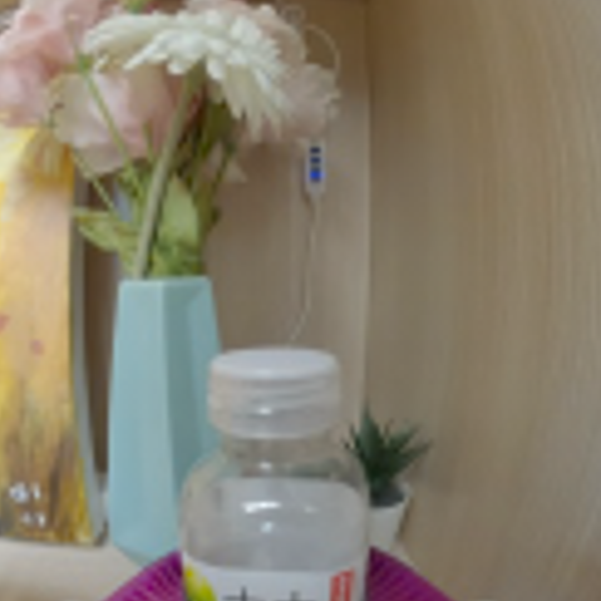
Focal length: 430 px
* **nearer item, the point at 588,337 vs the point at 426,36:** The point at 588,337.
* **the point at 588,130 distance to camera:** 13.1 cm.
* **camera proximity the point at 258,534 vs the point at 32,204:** The point at 258,534.
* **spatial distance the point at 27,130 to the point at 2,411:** 22.6 cm.
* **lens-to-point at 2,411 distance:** 25.3 cm.
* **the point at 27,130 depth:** 28.0 cm.
